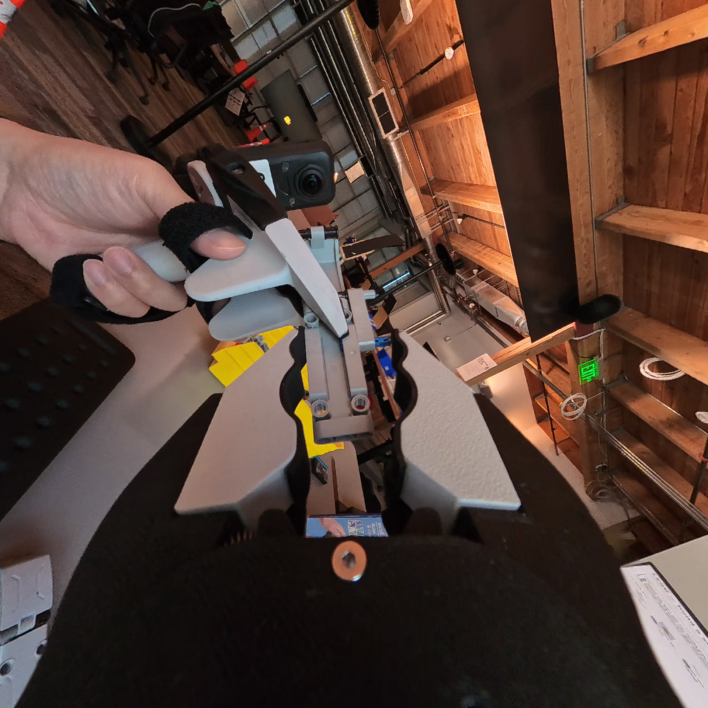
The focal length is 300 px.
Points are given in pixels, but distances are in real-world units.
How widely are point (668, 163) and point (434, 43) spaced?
12.476 ft

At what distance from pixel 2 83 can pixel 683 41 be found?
350.3cm

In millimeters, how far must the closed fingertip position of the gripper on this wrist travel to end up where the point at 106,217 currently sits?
145

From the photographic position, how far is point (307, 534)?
46.1cm

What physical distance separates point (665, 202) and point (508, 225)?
1.185 m

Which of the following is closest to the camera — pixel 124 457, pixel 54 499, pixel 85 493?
pixel 54 499

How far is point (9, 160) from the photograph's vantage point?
14.3 centimetres

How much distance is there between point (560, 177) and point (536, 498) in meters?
3.489

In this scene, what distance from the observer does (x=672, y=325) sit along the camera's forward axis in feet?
9.792

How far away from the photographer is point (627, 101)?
7.688ft

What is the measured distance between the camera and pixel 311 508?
1.875 feet

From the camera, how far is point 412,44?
4783 millimetres

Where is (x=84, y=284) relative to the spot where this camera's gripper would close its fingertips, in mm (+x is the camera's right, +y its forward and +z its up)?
(-140, 3, 23)

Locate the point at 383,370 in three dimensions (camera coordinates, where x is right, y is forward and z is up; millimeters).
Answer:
(312, 3163, -175)

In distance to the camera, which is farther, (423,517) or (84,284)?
(84,284)

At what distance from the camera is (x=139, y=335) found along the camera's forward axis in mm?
399

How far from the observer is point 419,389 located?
0.307 ft

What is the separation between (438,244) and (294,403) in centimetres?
365.3

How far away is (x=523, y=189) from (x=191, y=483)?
10.934 feet

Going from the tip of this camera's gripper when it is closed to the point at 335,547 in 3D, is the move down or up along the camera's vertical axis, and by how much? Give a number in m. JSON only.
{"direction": "down", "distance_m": 0.047}

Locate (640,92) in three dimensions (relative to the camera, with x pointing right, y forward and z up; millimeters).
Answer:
(2153, 2231, 1967)

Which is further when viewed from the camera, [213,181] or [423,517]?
[213,181]

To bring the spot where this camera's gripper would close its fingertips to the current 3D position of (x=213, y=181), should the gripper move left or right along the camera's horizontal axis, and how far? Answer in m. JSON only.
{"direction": "left", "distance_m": 0.077}

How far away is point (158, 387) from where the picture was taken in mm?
385

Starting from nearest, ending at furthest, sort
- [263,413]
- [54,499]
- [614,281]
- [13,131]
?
[263,413]
[13,131]
[54,499]
[614,281]

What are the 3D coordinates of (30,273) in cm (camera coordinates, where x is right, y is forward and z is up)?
(-114.3, 105.0, 28.6)

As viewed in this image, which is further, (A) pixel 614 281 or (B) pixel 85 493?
(A) pixel 614 281
